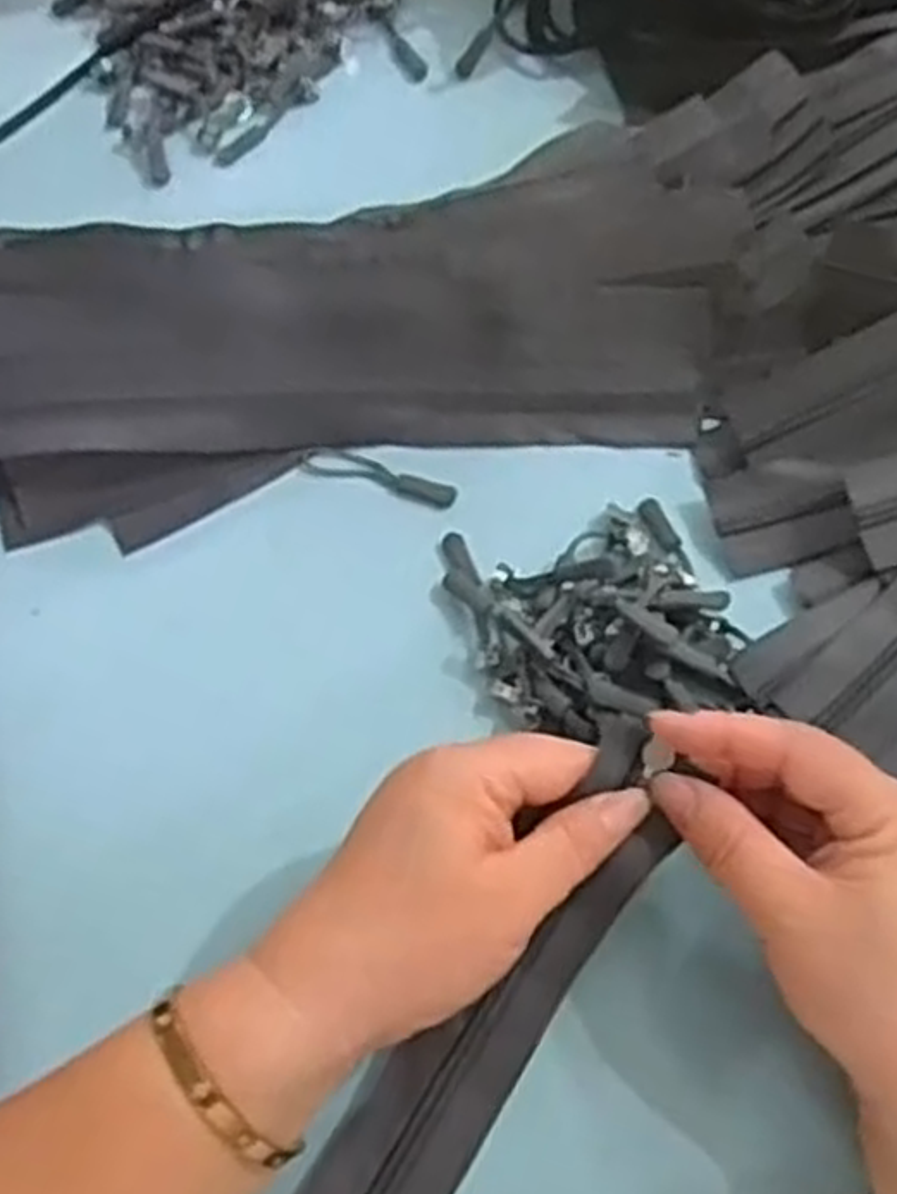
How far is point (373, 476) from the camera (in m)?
0.489
